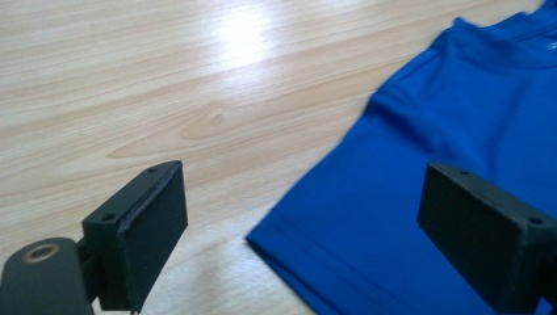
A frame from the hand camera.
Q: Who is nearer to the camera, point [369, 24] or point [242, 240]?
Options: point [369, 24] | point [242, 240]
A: point [242, 240]
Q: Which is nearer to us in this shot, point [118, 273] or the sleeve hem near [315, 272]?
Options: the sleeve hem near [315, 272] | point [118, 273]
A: point [118, 273]
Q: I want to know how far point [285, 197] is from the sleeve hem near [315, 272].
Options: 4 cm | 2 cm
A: 4 cm
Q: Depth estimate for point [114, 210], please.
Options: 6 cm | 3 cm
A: 6 cm
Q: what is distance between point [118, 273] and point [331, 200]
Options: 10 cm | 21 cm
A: 10 cm
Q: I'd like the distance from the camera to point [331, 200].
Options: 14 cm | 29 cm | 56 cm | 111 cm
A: 14 cm
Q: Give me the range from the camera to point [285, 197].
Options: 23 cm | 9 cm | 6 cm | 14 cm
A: 14 cm
